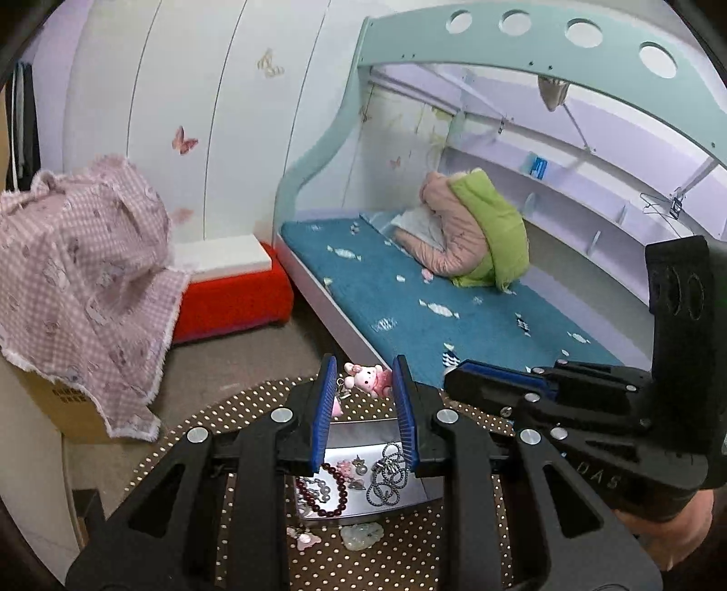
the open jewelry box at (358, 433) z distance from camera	0.260 metres
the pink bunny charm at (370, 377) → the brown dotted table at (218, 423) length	0.246 metres
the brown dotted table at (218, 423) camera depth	0.265 metres
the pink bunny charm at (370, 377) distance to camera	0.127 metres
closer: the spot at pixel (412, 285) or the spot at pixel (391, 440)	the spot at pixel (391, 440)
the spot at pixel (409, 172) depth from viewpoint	1.715 metres
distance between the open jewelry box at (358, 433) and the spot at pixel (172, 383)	1.073 metres
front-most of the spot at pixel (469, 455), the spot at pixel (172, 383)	the spot at pixel (469, 455)
